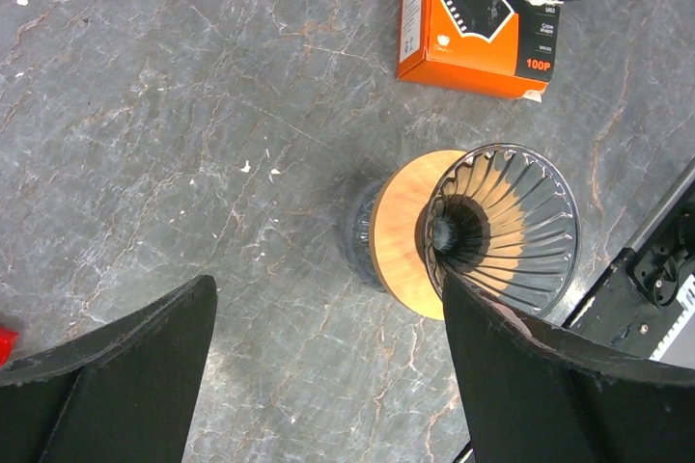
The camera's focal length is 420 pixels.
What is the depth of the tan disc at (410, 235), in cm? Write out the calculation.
Actual span ≈ 10.2 cm
Edges: (400, 303), (422, 155)
Span in pixels = √((422 - 400)² + (303 - 155)²) = 150 px
Depth = focal length × actual span / span in pixels = 420 × 10.2 / 150 = 28.6 cm
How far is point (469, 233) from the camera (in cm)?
30.5
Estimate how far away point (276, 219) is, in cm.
36.5
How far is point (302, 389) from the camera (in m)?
0.375
